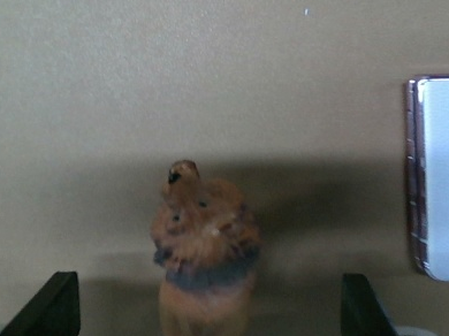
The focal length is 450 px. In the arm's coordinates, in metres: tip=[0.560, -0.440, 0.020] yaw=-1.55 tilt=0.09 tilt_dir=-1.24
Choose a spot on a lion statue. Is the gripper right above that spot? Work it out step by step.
Lion statue: pixel (203, 266)
Where the gripper would land: (211, 284)
Offset right in the image ~ -0.003 m
Offset up in the image ~ 0.020 m
Image right, in the arm's axes = (cos(yaw), sin(yaw)) = (cos(-1.55), sin(-1.55)) = (0.021, -1.000)
Image up, in the arm's axes = (-sin(yaw), cos(yaw)) = (1.000, 0.021)
Move = offset right * image right + offset up * image up = -0.003 * (0.021, -1.000) + 0.020 * (1.000, 0.021) = (0.020, 0.003) m
Goal = tip + move = (0.560, -0.440) + (0.020, 0.003) = (0.580, -0.437) m
Distance to move = sqrt(0.020**2 + 0.003**2) = 0.02022 m
Lined up (within 0.02 m)? 0.02022 >= 0.02, so no
